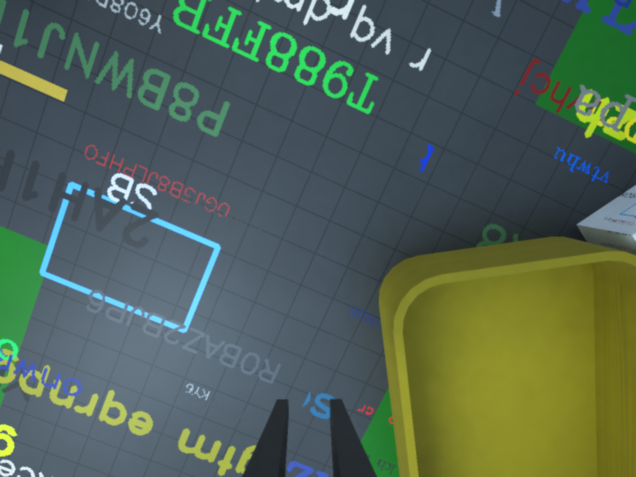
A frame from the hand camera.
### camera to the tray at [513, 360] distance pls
From the viewpoint of this photo, the tray at [513, 360] is 7.9 in away.

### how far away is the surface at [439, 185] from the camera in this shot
Measured from the camera, the surface at [439, 185] is 7.4 in away.

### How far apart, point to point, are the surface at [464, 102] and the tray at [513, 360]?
From the surface at [464, 102] to the tray at [513, 360] it is 5.5 in.

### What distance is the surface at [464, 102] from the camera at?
In camera coordinates, the surface at [464, 102] has a depth of 7.2 in.

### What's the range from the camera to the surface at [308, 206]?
The camera is separated from the surface at [308, 206] by 7.5 in.

